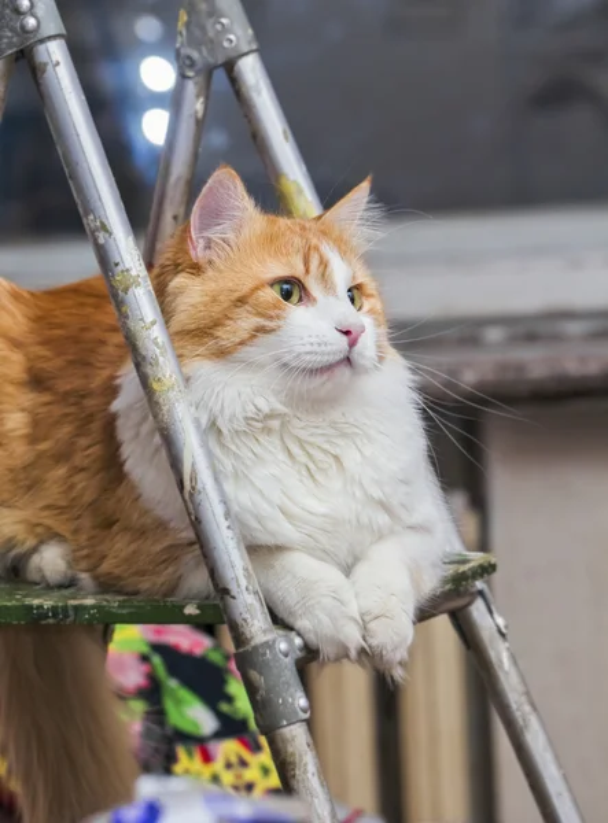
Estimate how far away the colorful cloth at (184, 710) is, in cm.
210.6
